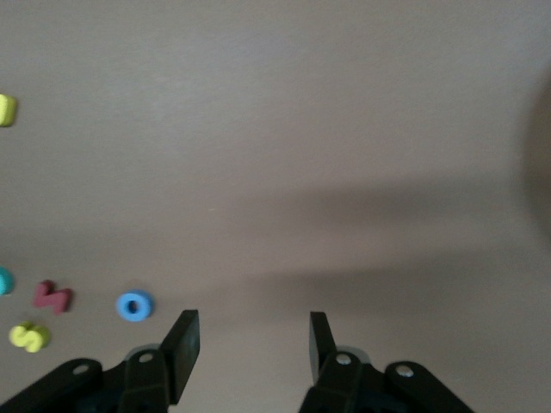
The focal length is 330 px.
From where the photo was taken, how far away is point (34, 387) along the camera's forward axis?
100mm

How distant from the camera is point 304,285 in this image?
0.851 ft

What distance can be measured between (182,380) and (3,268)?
23.4cm

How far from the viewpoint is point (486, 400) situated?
0.885 ft

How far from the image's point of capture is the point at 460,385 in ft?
0.882

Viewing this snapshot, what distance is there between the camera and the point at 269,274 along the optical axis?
0.259 meters

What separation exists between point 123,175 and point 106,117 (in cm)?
4.4

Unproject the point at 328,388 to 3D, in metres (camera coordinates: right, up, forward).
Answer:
(0.015, -0.052, 0.095)

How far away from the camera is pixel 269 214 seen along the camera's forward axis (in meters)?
0.250

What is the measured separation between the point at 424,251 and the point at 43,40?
31.6cm

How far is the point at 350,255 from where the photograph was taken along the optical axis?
253mm

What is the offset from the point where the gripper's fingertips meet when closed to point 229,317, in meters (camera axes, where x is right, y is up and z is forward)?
(-0.028, -0.029, 0.104)

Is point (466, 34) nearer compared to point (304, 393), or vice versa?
point (466, 34)

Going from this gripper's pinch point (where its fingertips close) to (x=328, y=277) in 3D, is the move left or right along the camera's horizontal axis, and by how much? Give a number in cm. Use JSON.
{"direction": "right", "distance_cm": 5.0}

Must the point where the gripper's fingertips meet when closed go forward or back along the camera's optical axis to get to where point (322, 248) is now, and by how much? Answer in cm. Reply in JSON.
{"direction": "forward", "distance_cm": 8.9}

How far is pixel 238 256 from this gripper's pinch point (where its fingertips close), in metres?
0.098

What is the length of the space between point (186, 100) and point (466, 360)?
0.296 metres

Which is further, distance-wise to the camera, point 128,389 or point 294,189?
point 294,189

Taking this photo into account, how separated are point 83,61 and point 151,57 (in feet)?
0.163

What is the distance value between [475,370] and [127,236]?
0.975 feet

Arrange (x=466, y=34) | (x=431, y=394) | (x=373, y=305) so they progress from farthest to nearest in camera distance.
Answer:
1. (x=373, y=305)
2. (x=466, y=34)
3. (x=431, y=394)

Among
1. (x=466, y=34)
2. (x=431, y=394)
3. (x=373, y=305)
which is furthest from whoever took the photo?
(x=373, y=305)

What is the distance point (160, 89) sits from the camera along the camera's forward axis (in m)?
0.237

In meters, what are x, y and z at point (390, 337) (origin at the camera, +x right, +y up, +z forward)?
(0.090, -0.104, 0.264)

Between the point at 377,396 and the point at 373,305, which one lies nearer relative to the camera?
the point at 377,396

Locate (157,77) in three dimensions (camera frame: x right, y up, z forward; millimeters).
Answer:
(-86, 93, 236)

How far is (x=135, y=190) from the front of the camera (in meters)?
0.252
